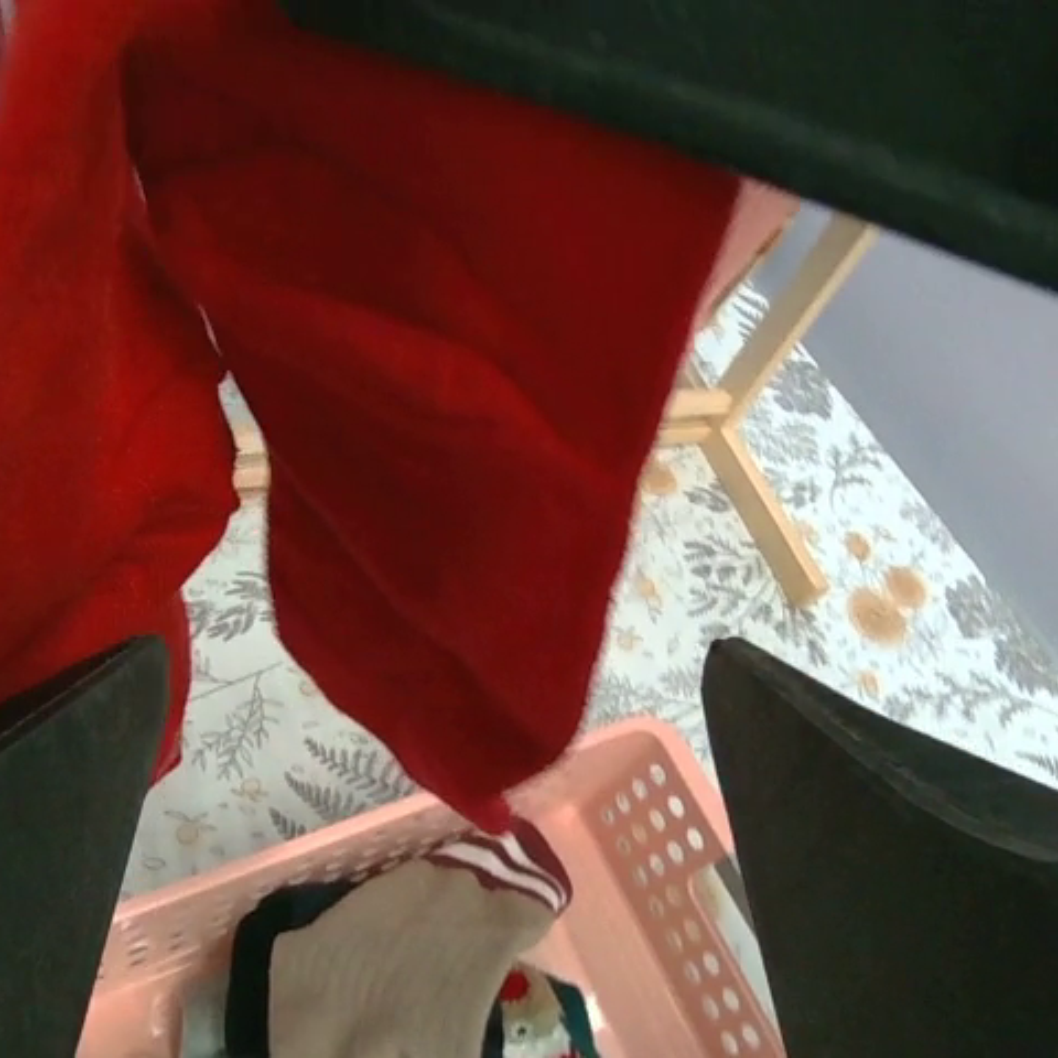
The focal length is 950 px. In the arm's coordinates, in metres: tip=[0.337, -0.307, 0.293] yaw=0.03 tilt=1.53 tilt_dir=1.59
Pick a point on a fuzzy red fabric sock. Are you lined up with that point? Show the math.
Fuzzy red fabric sock: at (444, 549)
Spot straight below the gripper: (438, 658)
Gap right in the picture ≈ -0.008 m
Gap up in the picture ≈ -0.003 m
Picture right, in the arm's axes = (cos(yaw), sin(yaw)) = (cos(0.03), sin(0.03)) = (1.000, 0.030)
Picture up, in the arm's axes = (-sin(yaw), cos(yaw)) = (-0.030, 1.000)
Move = gap right × picture right + gap up × picture up = -0.008 × (1.000, 0.030) + (-0.003) × (-0.030, 1.000) = (-0.008, -0.003) m
Goal = tip + move = (0.337, -0.307) + (-0.008, -0.003) = (0.329, -0.310) m
Distance to move = √((-0.008)² + (-0.003)²) = 0.009 m
Lined up (within 0.02 m)? 0.009 < 0.02, so yes
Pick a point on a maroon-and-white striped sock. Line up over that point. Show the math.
Maroon-and-white striped sock: at (391, 968)
Spot straight below the gripper: (438, 658)
Gap right in the picture ≈ 0.036 m (measured in the arm's xy plane; from this camera angle, the point appears left of the landing spot)
Gap up in the picture ≈ -0.001 m
Picture right, in the arm's axes = (cos(yaw), sin(yaw)) = (cos(0.03), sin(0.03)) = (1.000, 0.030)
Picture up, in the arm's axes = (-sin(yaw), cos(yaw)) = (-0.030, 1.000)
Move = gap right × picture right + gap up × picture up = 0.036 × (1.000, 0.030) + (-0.001) × (-0.030, 1.000) = (0.036, 0.000) m
Goal = tip + move = (0.337, -0.307) + (0.036, 0.000) = (0.373, -0.307) m
Distance to move = √(0.036² + 0.000²) = 0.036 m
Lined up to begin with (within 0.02 m)? 0.036 ≥ 0.02, so no
